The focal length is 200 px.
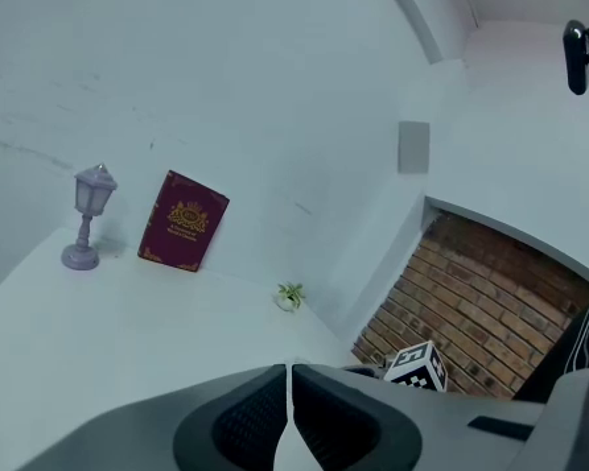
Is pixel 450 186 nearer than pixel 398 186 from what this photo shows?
Yes

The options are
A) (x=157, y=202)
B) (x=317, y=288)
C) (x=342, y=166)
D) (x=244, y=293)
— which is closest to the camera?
(x=157, y=202)

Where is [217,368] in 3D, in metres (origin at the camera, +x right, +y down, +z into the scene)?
(-0.119, 0.203, 0.250)

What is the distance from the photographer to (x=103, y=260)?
31.5 centimetres

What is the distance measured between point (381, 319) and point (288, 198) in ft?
2.35

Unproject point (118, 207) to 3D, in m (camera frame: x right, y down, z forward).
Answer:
(-0.413, -0.081, 0.380)

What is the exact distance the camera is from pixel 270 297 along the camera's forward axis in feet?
2.02

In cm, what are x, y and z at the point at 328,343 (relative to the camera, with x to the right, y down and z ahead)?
(10.2, 31.3, 52.1)

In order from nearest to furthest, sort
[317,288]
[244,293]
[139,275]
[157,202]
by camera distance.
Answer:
[139,275] → [157,202] → [244,293] → [317,288]

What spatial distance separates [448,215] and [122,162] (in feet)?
3.98

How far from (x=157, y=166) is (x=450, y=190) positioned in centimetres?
101.4

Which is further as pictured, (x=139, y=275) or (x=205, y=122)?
(x=205, y=122)

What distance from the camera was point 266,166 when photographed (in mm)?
560

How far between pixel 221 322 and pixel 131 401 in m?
0.24

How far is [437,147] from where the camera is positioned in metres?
0.74

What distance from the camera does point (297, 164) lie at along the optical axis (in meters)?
0.61

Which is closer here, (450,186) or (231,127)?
(231,127)

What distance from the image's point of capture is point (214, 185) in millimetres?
500

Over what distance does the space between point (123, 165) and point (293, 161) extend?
452 millimetres

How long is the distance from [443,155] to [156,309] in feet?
3.71

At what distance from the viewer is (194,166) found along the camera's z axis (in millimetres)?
458

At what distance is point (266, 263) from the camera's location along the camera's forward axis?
2.179 feet

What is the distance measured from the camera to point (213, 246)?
54.7 centimetres
